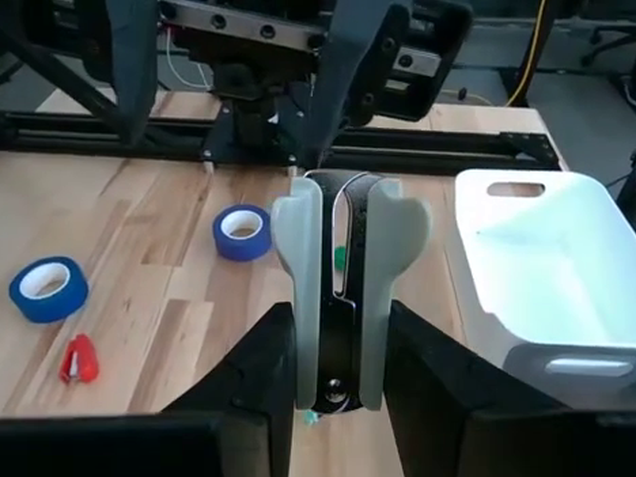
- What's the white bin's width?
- about 0.170 m
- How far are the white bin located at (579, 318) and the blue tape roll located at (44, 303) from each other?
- about 0.488 m
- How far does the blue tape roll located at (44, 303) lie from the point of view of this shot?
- about 0.389 m
